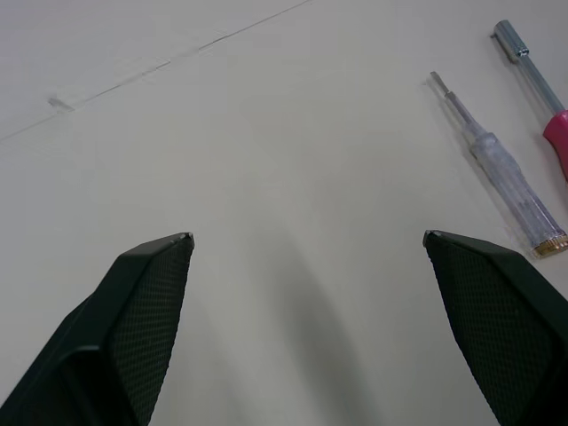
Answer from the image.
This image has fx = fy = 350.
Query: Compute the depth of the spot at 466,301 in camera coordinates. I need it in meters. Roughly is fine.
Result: 0.08
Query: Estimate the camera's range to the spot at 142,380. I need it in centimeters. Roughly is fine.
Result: 7
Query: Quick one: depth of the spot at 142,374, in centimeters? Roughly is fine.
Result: 7
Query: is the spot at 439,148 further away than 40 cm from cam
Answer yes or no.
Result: no
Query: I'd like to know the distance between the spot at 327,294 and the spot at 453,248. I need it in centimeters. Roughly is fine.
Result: 9
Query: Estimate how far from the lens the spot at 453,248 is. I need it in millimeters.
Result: 84
